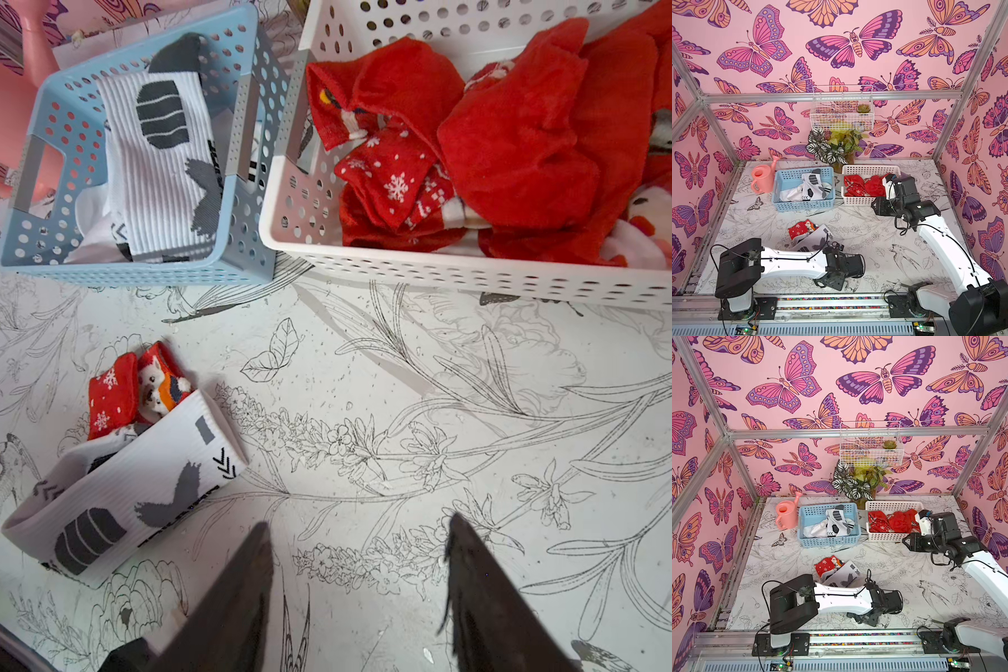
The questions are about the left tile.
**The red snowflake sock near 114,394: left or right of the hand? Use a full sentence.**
The red snowflake sock near 114,394 is positioned to the gripper's left.

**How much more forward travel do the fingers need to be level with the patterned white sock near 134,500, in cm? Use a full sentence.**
The remaining forward travel before the fingers are even with the patterned white sock near 134,500 is 17.3 cm.

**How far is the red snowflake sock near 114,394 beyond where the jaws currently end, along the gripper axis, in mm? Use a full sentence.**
The along-axis distance from the fingertips to the red snowflake sock near 114,394 works out to 241 mm.

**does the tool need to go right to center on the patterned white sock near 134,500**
No.

